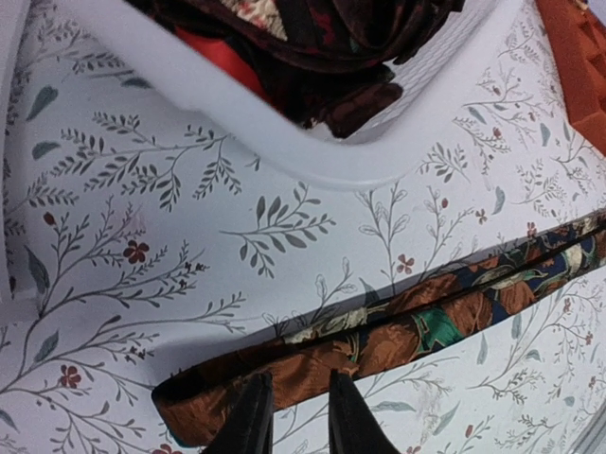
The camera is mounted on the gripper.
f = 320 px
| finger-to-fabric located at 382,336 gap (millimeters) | 92 |
